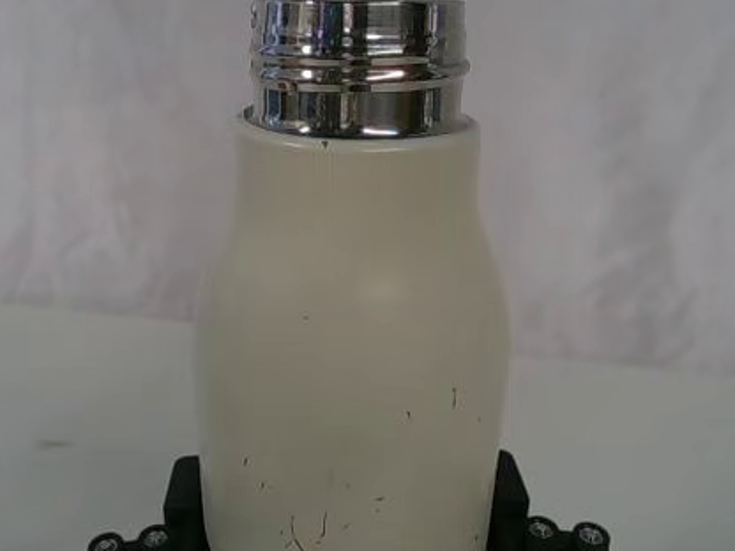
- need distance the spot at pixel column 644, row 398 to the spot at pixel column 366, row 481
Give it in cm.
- 34.8 centimeters
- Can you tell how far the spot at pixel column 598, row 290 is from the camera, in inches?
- 20.9 inches
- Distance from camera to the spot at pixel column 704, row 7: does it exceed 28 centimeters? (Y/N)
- Y
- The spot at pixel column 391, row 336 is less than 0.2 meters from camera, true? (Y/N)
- Y
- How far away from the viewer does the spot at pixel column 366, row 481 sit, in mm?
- 132 millimeters
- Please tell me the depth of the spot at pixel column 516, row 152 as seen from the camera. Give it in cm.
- 50.4 centimeters
